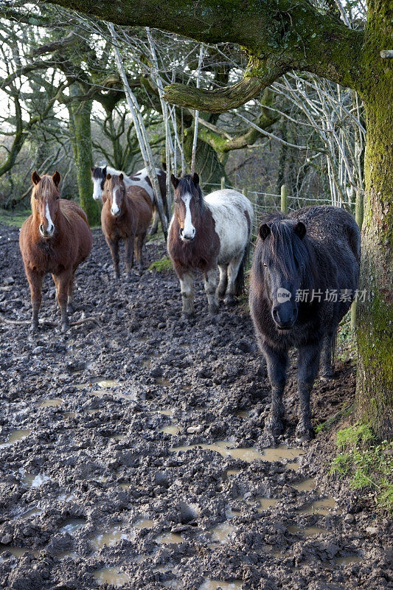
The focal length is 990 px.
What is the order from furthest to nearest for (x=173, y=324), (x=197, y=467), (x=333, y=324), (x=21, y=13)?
1. (x=21, y=13)
2. (x=173, y=324)
3. (x=333, y=324)
4. (x=197, y=467)

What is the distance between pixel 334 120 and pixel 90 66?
40.1 ft

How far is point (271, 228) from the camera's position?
23.0 ft

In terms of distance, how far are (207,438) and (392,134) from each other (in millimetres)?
3033

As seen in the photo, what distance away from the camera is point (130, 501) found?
6441 mm

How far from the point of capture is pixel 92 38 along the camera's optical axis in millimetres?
20859

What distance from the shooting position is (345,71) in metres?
6.48

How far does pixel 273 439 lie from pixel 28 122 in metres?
22.3

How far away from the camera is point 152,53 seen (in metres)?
16.8

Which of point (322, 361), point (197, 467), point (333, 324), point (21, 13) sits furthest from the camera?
point (21, 13)

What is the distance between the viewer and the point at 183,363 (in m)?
11.0

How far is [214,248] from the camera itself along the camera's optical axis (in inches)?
542

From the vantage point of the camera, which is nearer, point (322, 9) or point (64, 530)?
point (64, 530)

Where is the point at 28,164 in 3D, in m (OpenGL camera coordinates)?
(-7.21, 5.61, -42.37)

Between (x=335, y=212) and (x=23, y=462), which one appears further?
(x=335, y=212)

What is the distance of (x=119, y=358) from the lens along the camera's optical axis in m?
11.5

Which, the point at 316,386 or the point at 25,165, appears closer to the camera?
the point at 316,386

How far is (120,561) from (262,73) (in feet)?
10.4

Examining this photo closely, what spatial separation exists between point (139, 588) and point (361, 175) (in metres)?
7.82

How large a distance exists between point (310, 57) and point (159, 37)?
1303cm

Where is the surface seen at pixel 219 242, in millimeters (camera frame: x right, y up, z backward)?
(324, 748, -14016)

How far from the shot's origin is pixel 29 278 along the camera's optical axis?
42.8 ft

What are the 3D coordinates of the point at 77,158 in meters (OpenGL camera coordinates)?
(-3.76, 4.31, -31.28)
